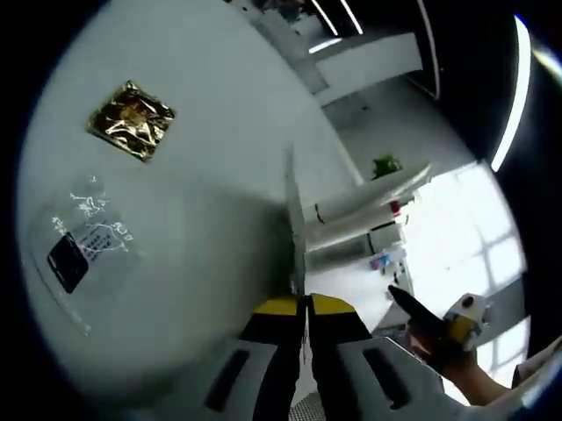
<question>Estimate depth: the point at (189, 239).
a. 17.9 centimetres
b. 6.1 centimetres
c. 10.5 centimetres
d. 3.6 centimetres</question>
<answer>c.</answer>
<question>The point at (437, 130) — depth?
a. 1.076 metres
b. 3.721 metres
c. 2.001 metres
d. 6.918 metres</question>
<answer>c.</answer>
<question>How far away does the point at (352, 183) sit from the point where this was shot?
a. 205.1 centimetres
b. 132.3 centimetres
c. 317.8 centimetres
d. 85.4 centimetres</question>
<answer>d.</answer>
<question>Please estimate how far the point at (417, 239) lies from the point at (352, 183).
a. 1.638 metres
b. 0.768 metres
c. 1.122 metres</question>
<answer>a.</answer>
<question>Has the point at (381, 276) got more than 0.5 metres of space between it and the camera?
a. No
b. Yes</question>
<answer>b.</answer>
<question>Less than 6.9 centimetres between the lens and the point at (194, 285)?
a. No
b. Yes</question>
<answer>a.</answer>
